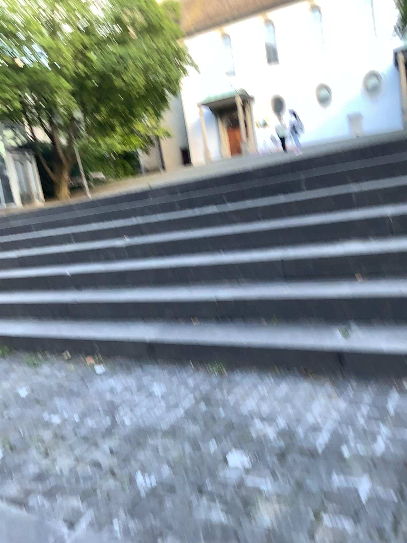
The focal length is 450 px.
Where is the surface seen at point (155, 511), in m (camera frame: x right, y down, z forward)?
(-0.15, 0.78, 1.44)

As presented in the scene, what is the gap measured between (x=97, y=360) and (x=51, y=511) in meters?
1.50

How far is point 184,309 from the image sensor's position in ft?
9.82

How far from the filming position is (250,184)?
4289mm

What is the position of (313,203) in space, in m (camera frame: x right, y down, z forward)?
(0.86, -0.48, 3.50)

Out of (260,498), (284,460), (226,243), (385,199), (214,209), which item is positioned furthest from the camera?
(214,209)

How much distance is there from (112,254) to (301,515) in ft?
10.6

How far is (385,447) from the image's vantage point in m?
1.58

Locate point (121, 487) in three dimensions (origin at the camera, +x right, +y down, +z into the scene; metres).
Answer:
(-0.29, 0.78, 1.59)

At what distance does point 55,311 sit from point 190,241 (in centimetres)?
124

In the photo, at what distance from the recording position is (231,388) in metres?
2.26

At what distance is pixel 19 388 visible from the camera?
2.75 meters

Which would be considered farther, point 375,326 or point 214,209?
point 214,209

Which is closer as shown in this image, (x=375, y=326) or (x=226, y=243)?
(x=375, y=326)

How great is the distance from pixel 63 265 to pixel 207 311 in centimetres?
211

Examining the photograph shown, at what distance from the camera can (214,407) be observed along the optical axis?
82.0 inches

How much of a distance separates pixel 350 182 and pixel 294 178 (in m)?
0.58

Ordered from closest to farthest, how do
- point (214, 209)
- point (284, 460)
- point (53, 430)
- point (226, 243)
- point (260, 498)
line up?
point (260, 498) < point (284, 460) < point (53, 430) < point (226, 243) < point (214, 209)

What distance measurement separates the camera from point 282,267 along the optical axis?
2.92m

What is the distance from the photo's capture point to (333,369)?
2.15m

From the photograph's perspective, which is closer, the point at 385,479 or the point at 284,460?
the point at 385,479

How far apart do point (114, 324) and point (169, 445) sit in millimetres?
1504

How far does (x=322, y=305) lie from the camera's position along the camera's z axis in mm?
2463
